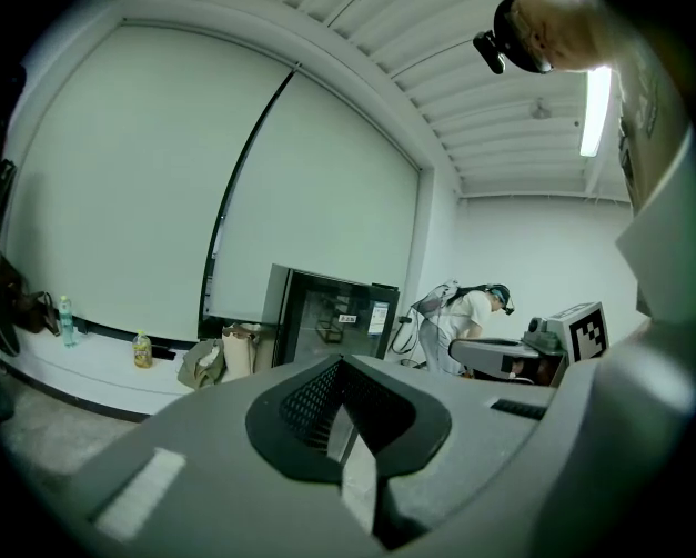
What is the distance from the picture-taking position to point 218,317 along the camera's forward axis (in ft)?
2.720

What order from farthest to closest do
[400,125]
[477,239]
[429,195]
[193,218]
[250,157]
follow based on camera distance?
[477,239] → [429,195] → [400,125] → [250,157] → [193,218]

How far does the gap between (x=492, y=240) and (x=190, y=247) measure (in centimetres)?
316.7

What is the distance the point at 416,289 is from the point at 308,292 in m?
1.561

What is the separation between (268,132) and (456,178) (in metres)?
2.523

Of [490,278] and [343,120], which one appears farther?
[490,278]

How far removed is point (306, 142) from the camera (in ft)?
3.191

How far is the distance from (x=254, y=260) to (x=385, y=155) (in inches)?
62.17

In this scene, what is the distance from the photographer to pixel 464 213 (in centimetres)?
223.3

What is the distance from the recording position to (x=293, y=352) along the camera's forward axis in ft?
1.360

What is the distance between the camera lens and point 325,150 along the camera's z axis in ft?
3.511

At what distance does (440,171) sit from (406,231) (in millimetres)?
1017

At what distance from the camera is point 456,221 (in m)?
2.263

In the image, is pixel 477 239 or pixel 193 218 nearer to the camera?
pixel 193 218

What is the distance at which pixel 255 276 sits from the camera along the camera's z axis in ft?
3.078

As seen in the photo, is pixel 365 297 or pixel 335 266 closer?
pixel 365 297

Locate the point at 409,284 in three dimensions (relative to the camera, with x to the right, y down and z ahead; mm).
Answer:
(670, 56, 1782)

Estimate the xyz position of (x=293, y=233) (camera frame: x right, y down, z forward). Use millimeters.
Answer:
(-356, -295, 1043)

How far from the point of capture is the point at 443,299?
1.144 m

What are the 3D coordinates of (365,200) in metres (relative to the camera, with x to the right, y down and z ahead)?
(0.156, -0.679, 1.364)

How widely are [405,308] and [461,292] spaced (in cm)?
73.2

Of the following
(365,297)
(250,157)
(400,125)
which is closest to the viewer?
(365,297)

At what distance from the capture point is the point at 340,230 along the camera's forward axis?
1.256 meters
